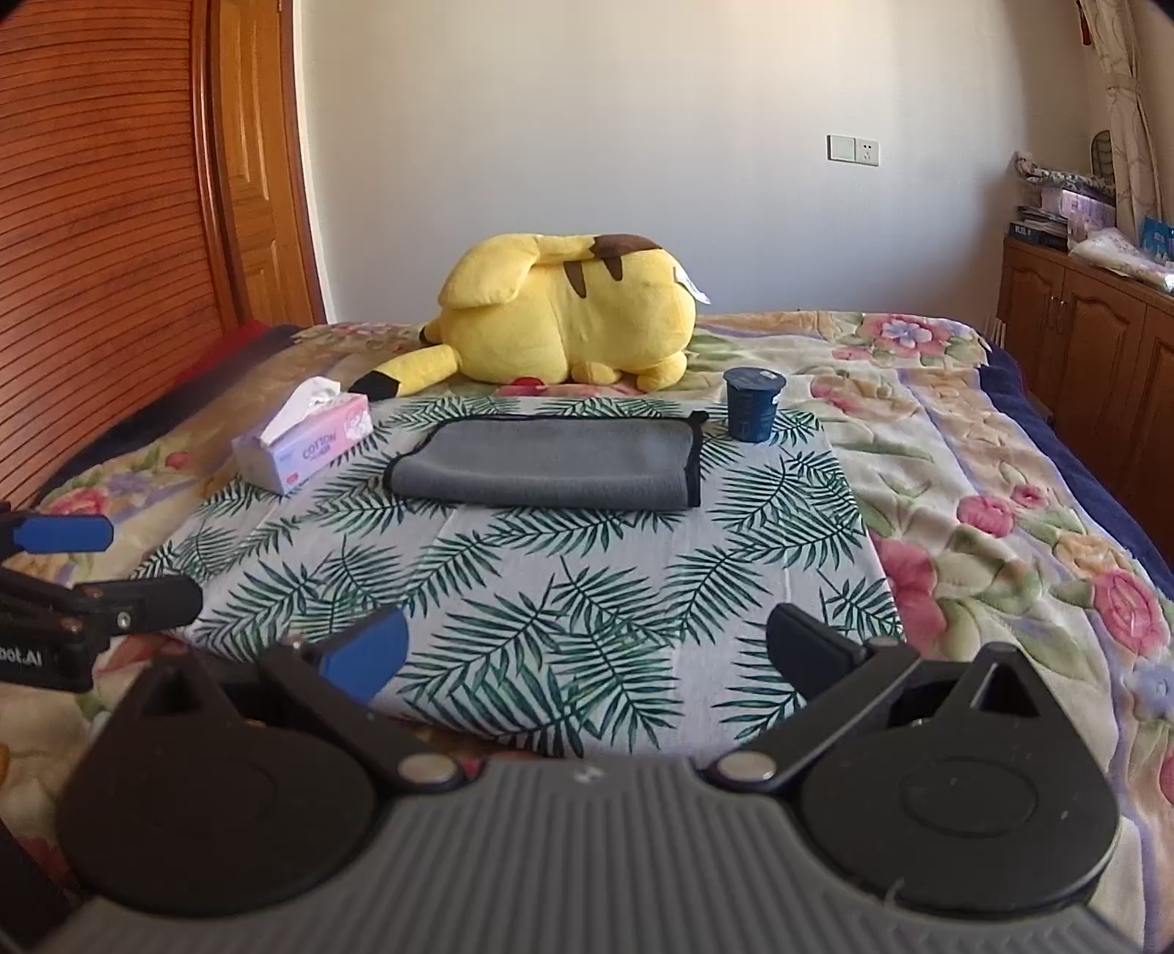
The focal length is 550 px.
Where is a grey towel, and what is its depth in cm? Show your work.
Location: (495, 461)
Edges: (388, 466), (699, 460)
Size in pixels = √((699 - 388)² + (466 - 460)²) = 311 px
True size ≈ 29.8 cm
Distance = focal length × true size / size in pixels = 550 × 29.8 / 311 = 52.7 cm
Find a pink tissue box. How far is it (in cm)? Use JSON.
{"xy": [283, 465], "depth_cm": 50.3}
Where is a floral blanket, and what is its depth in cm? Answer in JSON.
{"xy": [988, 551], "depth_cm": 40.2}
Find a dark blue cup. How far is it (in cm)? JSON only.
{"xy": [752, 389], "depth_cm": 53.5}
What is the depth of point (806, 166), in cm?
137.5
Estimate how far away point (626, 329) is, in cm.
73.1
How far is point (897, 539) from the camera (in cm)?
44.4
